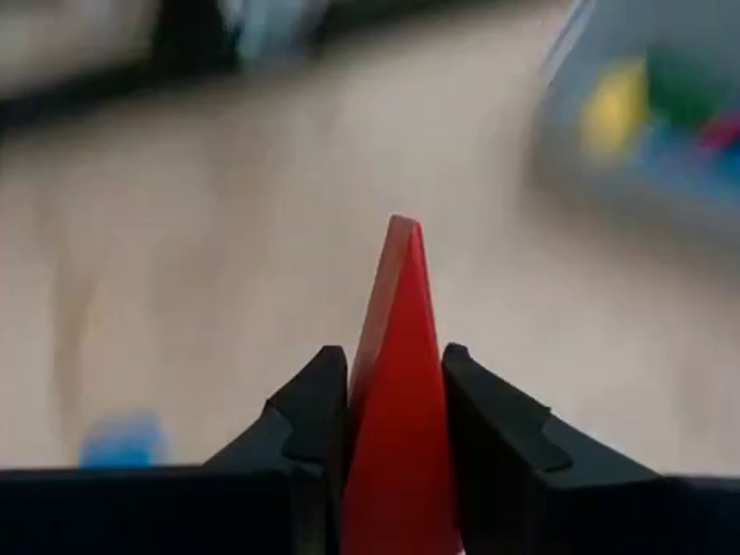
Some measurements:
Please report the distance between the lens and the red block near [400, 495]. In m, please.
The camera is 0.080 m from the red block near [400, 495].
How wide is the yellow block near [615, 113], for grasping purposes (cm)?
Close to 3.8 cm.
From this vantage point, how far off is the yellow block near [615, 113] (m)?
Its depth is about 0.326 m.
